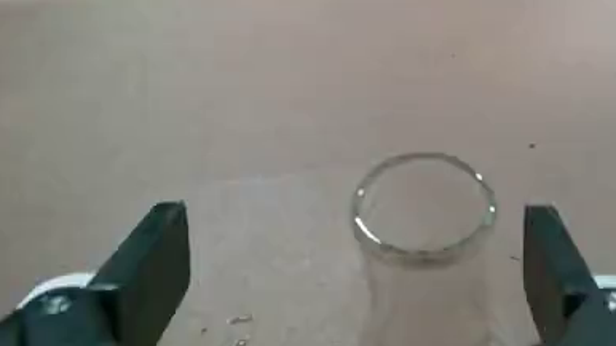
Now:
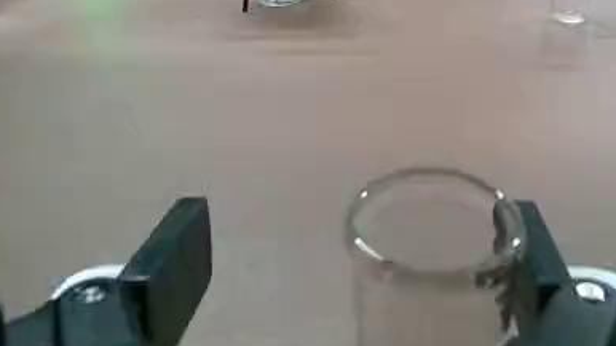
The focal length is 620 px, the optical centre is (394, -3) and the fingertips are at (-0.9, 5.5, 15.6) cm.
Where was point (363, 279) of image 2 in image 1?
[370, 258]
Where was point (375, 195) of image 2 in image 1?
[372, 184]
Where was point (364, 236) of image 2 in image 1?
[365, 221]
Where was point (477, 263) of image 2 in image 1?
[472, 233]
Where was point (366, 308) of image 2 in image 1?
[376, 280]
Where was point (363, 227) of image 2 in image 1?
[364, 213]
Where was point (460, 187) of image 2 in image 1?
[447, 169]
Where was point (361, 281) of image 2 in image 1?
[369, 258]
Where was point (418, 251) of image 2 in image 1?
[417, 227]
